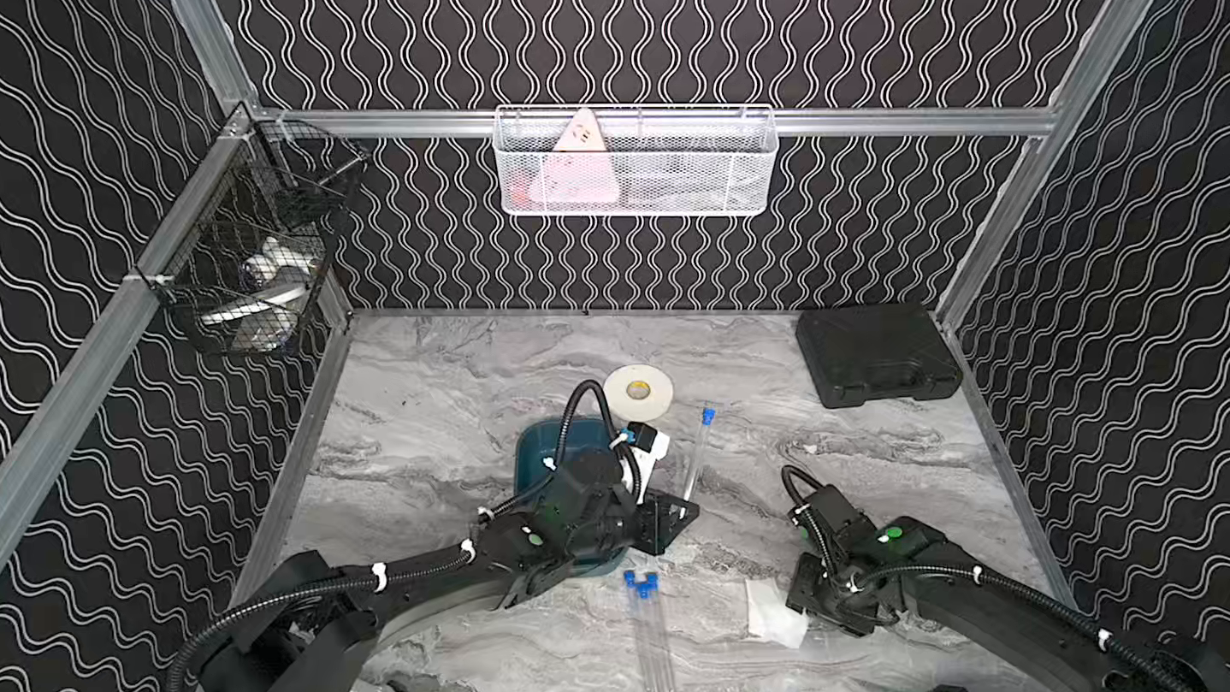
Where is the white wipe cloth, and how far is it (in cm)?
(767, 616), 84.9 cm
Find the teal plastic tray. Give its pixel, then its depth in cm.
(537, 440), 98.6 cm
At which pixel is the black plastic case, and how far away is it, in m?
(858, 353), 1.098 m
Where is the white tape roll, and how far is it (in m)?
(634, 393), 1.109 m
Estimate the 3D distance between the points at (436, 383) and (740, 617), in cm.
63.3
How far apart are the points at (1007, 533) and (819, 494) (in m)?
0.45
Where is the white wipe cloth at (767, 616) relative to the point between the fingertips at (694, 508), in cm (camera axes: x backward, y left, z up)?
-4.1, -10.2, -15.2
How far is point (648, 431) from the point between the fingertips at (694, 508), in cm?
12.9
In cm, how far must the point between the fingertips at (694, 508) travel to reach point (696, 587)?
16.0
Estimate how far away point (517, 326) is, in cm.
121.0
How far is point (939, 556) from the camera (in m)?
0.59
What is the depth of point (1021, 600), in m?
0.53
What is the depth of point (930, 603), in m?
0.57
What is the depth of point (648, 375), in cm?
113.0
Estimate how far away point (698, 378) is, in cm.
114.0
